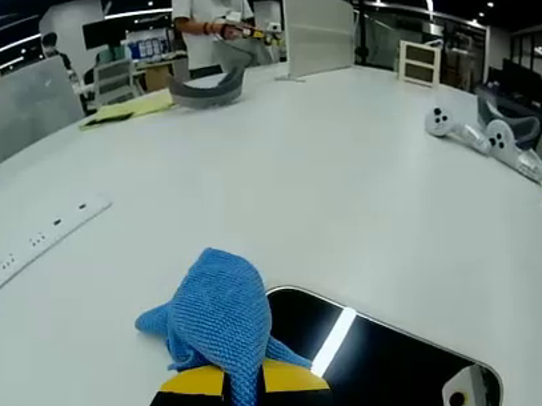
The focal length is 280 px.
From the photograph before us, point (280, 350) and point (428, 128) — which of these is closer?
point (280, 350)

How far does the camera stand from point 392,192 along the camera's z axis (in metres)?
0.263

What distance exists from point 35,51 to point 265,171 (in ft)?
20.490

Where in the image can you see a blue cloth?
(217, 312)

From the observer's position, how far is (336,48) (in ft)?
3.625

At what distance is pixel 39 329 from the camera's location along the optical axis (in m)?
0.130

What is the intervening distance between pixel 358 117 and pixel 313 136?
150 mm

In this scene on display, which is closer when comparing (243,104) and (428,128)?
(428,128)

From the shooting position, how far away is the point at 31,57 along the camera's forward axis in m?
3.369

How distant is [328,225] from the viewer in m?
0.221

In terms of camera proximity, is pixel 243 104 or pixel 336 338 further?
pixel 243 104

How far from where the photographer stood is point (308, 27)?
2.876ft

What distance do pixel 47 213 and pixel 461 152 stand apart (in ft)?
1.928

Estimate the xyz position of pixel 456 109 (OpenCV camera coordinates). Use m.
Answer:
(0.544, -0.286, 0.660)

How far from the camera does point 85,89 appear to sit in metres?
2.420

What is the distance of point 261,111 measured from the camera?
518mm

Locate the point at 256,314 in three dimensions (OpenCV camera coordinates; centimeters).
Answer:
(-0.5, 4.6, 10.9)

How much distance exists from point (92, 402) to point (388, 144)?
42.3 cm
